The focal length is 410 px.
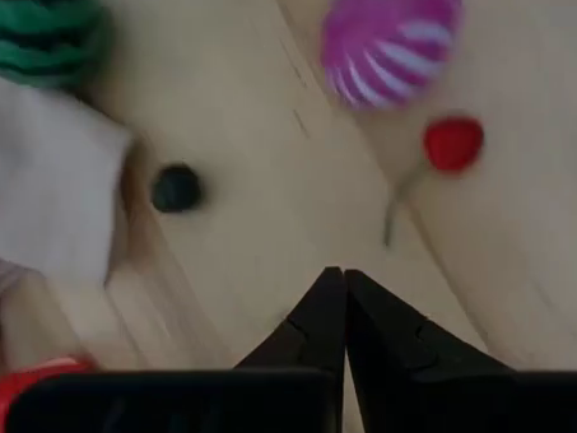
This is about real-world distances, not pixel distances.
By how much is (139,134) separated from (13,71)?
2.34 inches

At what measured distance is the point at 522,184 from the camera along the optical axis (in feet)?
0.554

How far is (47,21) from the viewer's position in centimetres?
18.4

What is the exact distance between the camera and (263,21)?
198 millimetres

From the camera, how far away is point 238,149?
20.6 cm

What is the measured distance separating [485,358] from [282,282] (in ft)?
0.479

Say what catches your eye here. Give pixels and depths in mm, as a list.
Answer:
- small dark ball (176, 187): 198 mm
- purple striped ball (391, 43): 138 mm
- stem (391, 215): 186 mm

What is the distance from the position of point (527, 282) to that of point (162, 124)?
19.1cm

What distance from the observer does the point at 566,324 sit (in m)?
0.167

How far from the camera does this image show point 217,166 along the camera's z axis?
210 millimetres

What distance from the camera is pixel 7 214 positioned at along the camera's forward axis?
0.224m

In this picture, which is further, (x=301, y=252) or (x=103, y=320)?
(x=103, y=320)

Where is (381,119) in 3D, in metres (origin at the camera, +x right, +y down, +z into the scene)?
(0.042, -0.044, 0.184)

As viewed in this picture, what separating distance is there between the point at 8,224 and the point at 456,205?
0.745 ft

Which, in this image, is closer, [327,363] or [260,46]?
[327,363]

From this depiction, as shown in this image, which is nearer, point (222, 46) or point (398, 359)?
point (398, 359)

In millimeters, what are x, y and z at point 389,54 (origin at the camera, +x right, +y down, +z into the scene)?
(34, -55, 138)

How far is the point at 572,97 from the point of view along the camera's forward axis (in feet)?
0.530
